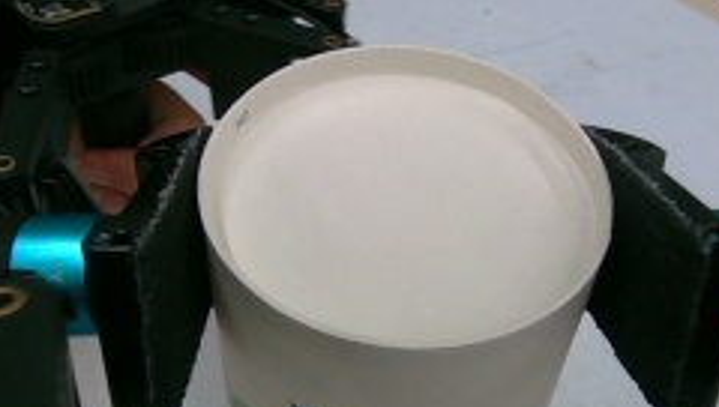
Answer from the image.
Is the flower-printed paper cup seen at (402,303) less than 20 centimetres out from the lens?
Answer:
Yes
